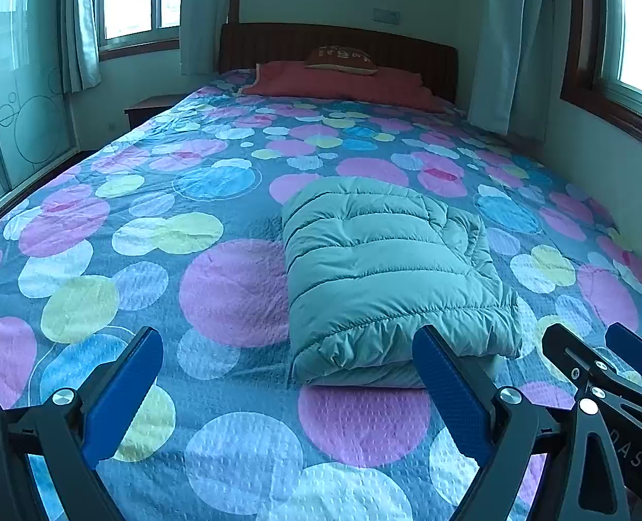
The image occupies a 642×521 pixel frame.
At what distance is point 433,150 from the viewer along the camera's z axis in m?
0.826

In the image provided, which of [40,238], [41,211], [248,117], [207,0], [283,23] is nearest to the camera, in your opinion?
[40,238]

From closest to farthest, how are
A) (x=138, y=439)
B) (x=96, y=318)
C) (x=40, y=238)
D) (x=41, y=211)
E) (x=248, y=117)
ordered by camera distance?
(x=138, y=439), (x=96, y=318), (x=40, y=238), (x=41, y=211), (x=248, y=117)

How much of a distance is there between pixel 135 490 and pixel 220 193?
45.9cm

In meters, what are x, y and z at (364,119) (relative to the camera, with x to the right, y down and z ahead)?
(0.162, -0.494, 1.036)

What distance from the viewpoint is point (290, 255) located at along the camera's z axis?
34.3cm

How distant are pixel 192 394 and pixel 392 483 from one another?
18.2 centimetres

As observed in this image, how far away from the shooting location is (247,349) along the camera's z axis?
292 mm

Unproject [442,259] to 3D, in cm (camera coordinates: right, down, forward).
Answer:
(12.2, 0.0, 30.3)

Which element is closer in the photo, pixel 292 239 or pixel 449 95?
pixel 292 239

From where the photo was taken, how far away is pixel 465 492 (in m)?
0.185

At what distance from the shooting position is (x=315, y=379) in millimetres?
255

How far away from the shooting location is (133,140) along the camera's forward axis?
73.7cm

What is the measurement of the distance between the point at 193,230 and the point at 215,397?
0.256m

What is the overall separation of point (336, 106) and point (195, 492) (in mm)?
1297

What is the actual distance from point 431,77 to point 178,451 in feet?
6.834

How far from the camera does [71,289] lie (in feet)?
0.984

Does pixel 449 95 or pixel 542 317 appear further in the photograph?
pixel 449 95

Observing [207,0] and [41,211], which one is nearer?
[41,211]

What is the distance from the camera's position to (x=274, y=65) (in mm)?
1508

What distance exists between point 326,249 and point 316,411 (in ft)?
0.505

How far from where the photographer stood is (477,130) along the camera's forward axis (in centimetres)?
118.9

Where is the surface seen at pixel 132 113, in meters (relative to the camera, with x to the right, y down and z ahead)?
(-1.112, -0.873, 1.506)
